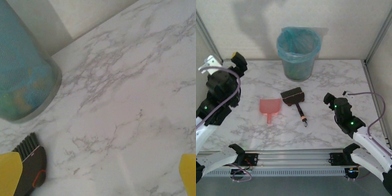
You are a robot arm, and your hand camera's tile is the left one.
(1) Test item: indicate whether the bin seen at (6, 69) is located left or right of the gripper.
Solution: left
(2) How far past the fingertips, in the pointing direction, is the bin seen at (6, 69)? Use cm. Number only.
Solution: 21.6
